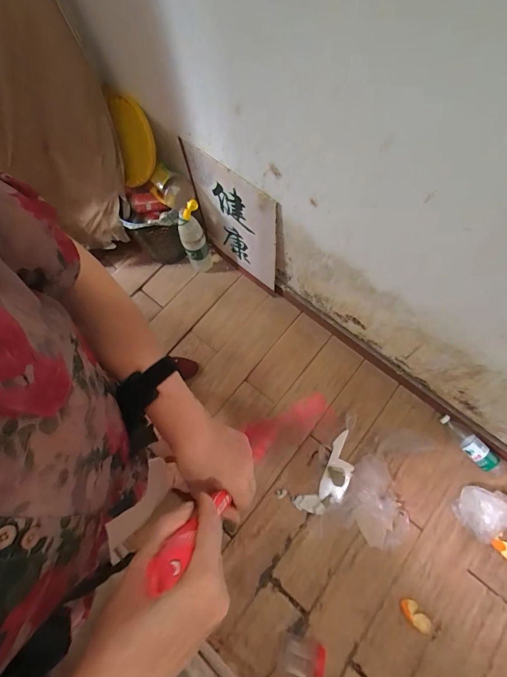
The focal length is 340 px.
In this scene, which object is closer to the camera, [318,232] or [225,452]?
[225,452]

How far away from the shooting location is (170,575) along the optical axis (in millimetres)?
225

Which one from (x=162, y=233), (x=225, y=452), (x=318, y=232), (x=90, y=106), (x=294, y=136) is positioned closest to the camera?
(x=225, y=452)

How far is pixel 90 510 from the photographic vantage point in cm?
28.5

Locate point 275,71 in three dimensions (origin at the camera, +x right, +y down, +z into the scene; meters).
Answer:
(0.038, -0.455, 0.554)

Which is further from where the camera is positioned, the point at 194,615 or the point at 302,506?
the point at 302,506

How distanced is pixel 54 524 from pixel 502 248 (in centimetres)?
67.8

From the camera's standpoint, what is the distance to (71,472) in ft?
0.855

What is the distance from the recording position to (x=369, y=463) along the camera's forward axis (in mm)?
1101

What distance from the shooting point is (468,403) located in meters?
0.988

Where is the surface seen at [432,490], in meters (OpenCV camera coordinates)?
(0.571, 0.481, 1.069)

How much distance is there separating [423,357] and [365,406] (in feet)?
0.956

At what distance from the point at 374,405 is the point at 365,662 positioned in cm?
70.3

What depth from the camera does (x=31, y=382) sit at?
0.220 meters

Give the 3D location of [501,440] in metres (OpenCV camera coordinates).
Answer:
(0.763, 0.310, 1.016)

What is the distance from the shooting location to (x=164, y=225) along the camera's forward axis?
1.163m

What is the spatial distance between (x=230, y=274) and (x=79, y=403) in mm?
1138

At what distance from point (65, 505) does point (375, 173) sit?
0.633m

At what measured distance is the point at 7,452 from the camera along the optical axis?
220 millimetres

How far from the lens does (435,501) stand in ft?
3.463

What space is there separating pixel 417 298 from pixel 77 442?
2.448ft

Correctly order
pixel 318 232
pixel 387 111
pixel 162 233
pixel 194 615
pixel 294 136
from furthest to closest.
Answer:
pixel 162 233 > pixel 318 232 > pixel 294 136 > pixel 387 111 > pixel 194 615

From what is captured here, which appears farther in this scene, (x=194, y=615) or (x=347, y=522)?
(x=347, y=522)
